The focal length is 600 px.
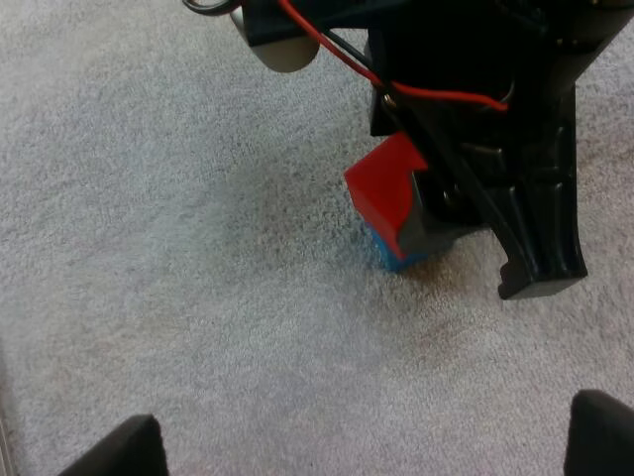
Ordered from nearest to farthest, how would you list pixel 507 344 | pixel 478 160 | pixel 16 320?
pixel 478 160
pixel 507 344
pixel 16 320

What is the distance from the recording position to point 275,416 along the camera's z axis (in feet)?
1.035

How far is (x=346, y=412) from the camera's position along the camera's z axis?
0.310 m

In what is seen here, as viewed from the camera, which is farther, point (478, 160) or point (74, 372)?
point (74, 372)

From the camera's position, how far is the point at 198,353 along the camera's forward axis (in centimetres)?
33.3

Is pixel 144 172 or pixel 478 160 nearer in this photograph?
pixel 478 160

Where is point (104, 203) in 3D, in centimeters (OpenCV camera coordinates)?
(-13.8, -2.8, 37.3)

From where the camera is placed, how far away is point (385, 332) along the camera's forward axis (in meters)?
0.320

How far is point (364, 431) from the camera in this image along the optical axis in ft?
1.004

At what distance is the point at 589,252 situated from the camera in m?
0.315

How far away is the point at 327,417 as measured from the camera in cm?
31.1

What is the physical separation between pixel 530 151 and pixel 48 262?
11.54 inches

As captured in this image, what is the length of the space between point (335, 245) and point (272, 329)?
0.058 m

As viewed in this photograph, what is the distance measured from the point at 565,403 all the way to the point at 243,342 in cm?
16.7

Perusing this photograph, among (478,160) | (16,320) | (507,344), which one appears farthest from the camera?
(16,320)

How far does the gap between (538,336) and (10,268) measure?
1.008 feet

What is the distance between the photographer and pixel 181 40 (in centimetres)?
40.1

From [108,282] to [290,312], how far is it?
4.40 inches

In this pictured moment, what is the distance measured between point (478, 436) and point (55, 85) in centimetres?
34.3

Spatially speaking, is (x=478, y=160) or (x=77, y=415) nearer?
(x=478, y=160)

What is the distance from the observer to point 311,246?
34.2 cm

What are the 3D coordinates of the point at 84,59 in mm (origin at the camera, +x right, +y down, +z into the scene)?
(-165, -127, 410)

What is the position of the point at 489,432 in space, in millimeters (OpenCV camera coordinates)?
(78, 90, 296)
